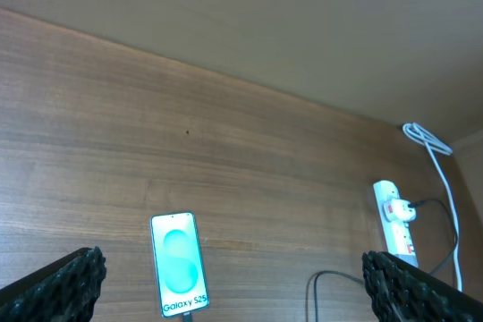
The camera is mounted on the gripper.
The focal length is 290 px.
To touch the phone, the robot must shift its gripper 8 centimetres left, 27 centimetres down and 24 centimetres forward.
